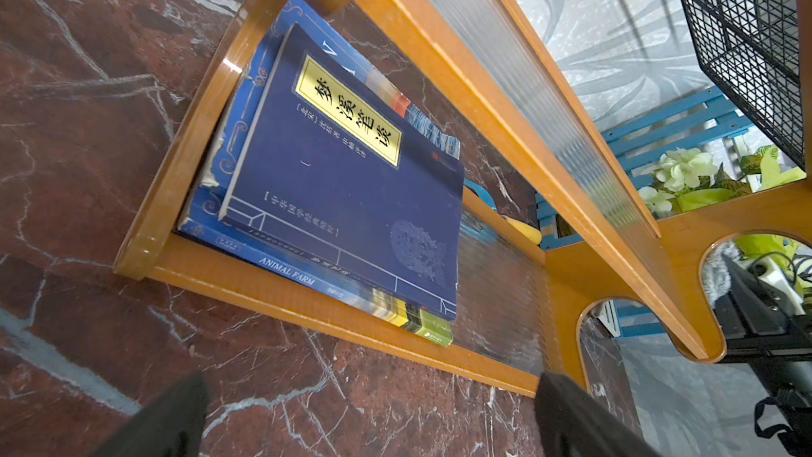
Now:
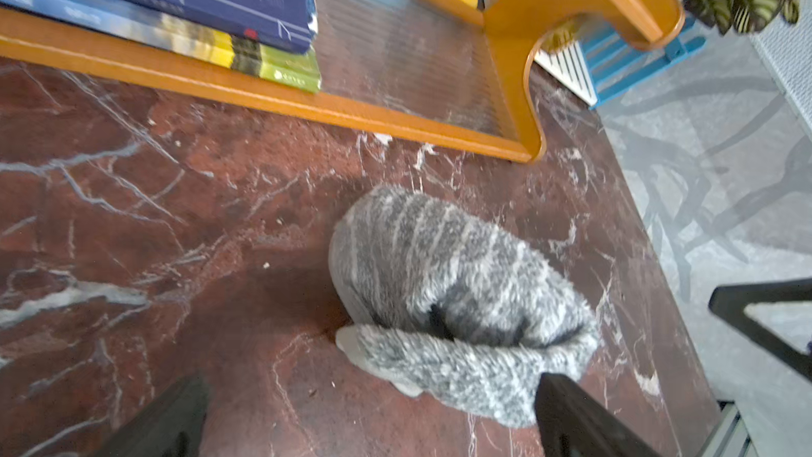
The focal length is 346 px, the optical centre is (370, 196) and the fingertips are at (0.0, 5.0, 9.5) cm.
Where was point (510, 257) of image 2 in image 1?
out of view
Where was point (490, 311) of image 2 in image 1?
out of view
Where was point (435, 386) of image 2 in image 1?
out of view
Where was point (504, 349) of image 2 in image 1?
out of view
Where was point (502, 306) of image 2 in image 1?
out of view
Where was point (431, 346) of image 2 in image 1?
out of view
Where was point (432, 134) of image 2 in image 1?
[510, 384]
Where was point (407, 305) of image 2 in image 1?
out of view
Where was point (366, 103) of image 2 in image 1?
[469, 350]
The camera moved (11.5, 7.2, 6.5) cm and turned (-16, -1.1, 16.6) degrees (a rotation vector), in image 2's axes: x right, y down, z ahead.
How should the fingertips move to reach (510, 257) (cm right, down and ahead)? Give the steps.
Same point in image 1: out of view, so can't triangulate
Depth ~ 15.5 cm
Right of the camera ~ 6.3 cm
Down from the camera ~ 2.5 cm
From the fingertips = (right, down, depth) - fingertips = (6.3, 2.5, 15.5) - (0.0, 5.0, 9.5) = (6.3, -2.5, 6.0) cm
Between the fingers? no
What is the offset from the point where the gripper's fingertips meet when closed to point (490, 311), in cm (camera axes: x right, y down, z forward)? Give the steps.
Same point in image 1: out of view, so can't triangulate
Depth ~ 15.2 cm
Right of the camera ~ 5.3 cm
Down from the camera ~ 4.7 cm
From the fingertips = (right, down, depth) - fingertips = (5.3, 4.7, 15.2) - (0.0, 5.0, 9.5) = (5.3, -0.3, 5.7) cm
Between the fingers? no
